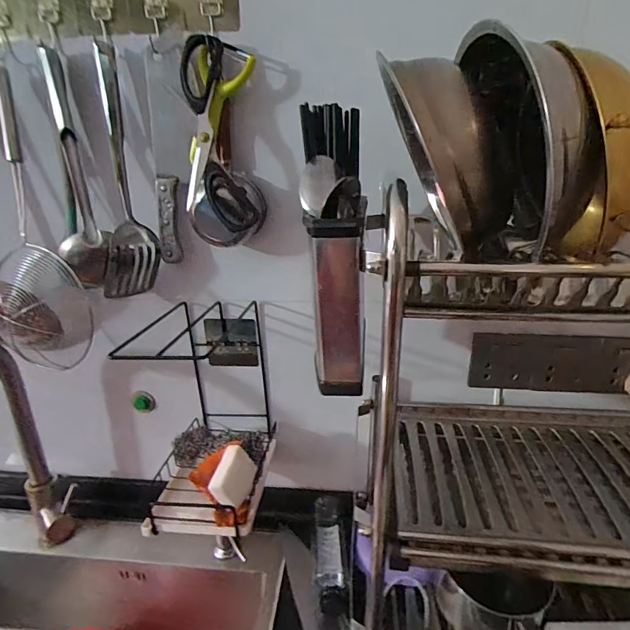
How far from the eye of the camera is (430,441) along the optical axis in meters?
0.549

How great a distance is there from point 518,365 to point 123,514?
0.701m

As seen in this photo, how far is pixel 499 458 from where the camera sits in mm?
520

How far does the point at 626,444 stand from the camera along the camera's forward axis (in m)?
0.536

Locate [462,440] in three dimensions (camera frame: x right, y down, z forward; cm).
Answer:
(19.7, 16.8, 55.2)

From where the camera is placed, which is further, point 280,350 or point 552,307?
point 280,350

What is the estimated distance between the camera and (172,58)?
1.645ft

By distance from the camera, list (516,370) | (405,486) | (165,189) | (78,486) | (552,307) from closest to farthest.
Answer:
1. (552,307)
2. (405,486)
3. (165,189)
4. (516,370)
5. (78,486)

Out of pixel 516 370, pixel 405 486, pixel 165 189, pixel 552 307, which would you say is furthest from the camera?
pixel 516 370

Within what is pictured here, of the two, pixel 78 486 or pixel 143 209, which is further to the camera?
pixel 78 486

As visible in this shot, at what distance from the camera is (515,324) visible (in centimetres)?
57.2

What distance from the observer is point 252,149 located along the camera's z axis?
1.749 feet

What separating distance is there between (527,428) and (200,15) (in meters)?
0.667

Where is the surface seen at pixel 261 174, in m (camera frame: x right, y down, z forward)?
(-0.070, -0.185, 0.546)

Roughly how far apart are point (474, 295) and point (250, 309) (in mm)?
312

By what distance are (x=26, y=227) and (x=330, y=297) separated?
0.457m

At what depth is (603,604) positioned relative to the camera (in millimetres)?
542

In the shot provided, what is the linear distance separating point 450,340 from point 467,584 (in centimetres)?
31.3

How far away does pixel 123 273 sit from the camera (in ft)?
1.850

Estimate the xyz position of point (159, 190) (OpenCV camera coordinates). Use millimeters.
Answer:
(-201, -161, 535)

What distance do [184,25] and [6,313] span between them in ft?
1.385

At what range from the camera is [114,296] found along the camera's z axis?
1.889 feet
